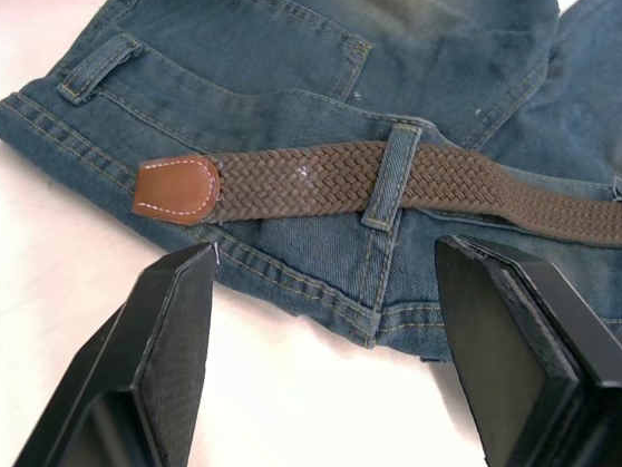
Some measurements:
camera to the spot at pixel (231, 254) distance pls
That's 19.1 cm.
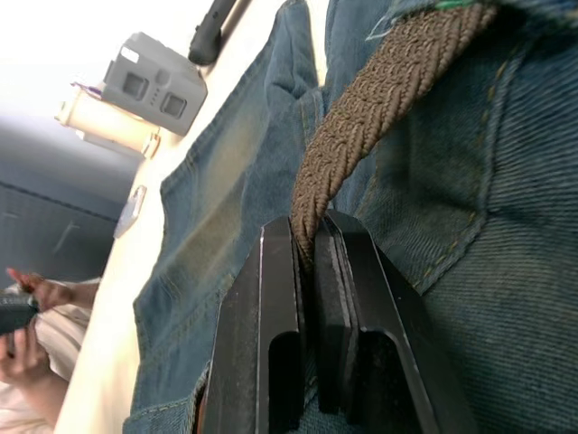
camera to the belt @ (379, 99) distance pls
That's 7.0 cm.
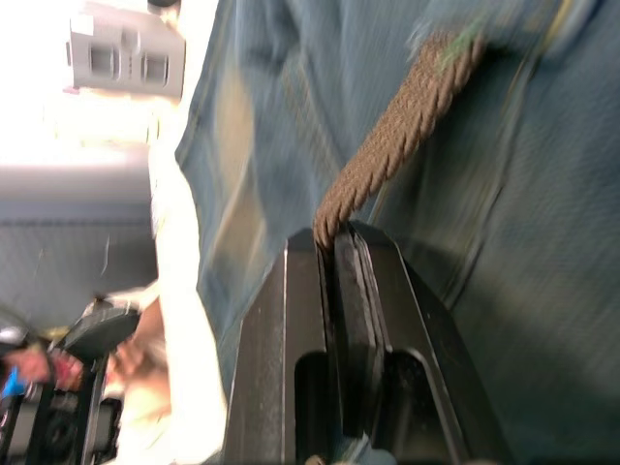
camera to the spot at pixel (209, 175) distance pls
That's 36.8 cm.
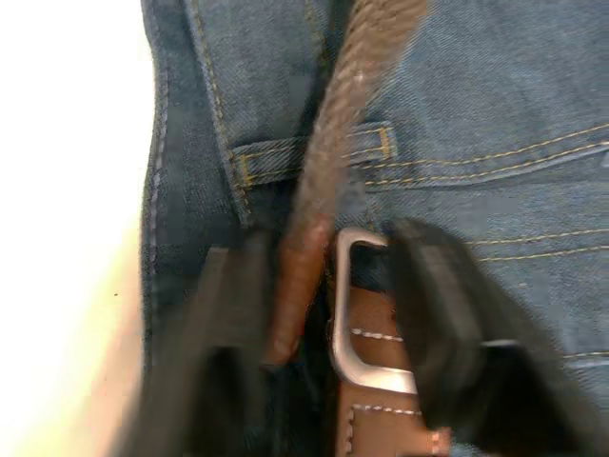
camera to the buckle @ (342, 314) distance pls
That's 9.2 cm.
